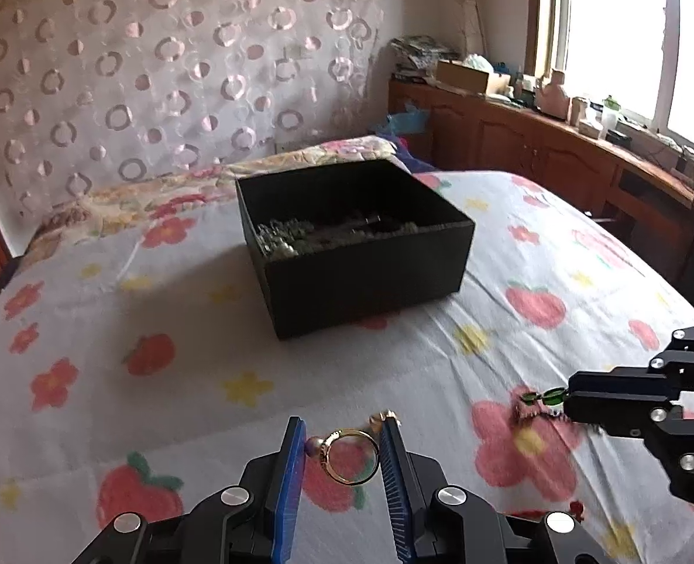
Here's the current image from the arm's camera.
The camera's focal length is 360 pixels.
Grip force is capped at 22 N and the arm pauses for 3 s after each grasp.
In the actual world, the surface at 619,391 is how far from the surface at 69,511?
27.3 cm
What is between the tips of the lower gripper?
A gold-coloured ring
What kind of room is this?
It looks like a bedroom with a bed, a window and wooden cabinets along one side.
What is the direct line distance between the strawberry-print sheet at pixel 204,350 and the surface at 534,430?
18.9 cm
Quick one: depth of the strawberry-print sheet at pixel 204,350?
19.7 cm
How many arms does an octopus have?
An octopus has eight arms.
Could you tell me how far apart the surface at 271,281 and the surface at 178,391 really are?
7.9 cm
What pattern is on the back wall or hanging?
Pinkish circles and rings
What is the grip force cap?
The grip force is capped at 22 N.
